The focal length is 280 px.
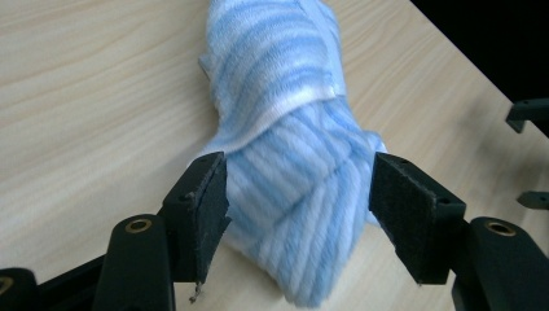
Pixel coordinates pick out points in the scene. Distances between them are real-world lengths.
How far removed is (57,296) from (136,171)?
0.116 m

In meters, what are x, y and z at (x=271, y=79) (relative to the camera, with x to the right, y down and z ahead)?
(-0.002, -0.040, 0.148)

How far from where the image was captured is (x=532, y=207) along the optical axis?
9.16 inches

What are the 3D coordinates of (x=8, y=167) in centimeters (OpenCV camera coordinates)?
(-14.1, 0.6, 14.8)

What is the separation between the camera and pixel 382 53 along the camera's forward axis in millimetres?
297

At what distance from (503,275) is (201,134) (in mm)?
171

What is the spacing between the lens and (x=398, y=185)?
0.086 m

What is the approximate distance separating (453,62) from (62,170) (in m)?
0.398

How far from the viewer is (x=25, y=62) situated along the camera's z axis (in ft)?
0.561

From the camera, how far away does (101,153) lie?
6.52 inches

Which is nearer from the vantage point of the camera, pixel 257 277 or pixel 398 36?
pixel 257 277

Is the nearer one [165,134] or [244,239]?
[244,239]

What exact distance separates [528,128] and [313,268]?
1.170 ft

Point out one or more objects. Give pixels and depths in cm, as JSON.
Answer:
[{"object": "crumpled towel", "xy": [291, 148], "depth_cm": 14.0}]

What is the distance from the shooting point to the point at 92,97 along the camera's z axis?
6.93 inches

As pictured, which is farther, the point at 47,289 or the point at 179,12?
the point at 179,12

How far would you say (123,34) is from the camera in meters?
0.200

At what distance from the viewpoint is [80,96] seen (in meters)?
0.174
